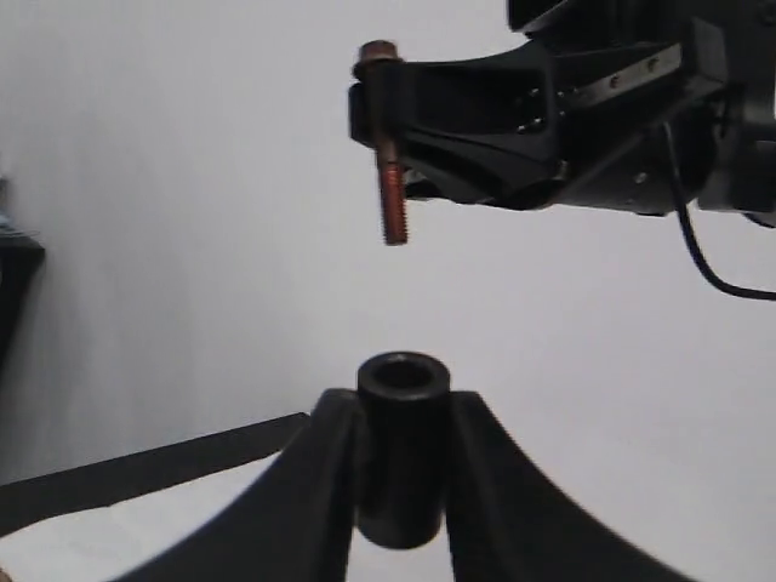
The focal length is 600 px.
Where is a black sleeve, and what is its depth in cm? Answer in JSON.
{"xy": [403, 486], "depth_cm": 10.6}
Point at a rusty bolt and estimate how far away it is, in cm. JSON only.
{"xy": [391, 182], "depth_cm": 20.1}
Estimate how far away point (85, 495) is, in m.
0.574
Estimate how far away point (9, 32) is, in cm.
132.7
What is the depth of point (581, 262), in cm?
70.7
